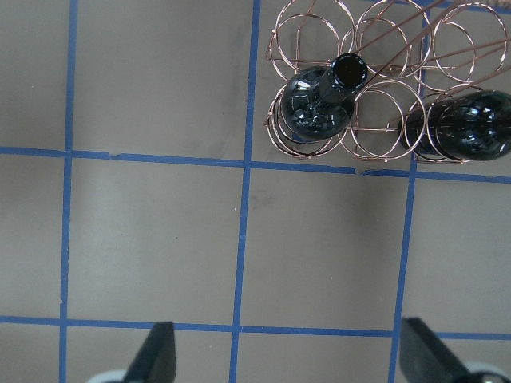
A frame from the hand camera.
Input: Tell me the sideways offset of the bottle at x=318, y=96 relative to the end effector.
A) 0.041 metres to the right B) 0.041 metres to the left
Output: A) 0.041 metres to the right
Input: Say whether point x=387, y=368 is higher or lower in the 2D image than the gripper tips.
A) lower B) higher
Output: A) lower
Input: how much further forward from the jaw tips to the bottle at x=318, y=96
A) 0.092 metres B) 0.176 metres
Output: B) 0.176 metres
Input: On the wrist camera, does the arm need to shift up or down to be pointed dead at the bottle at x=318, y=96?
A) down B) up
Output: B) up
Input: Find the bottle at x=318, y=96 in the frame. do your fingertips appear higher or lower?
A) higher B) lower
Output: B) lower
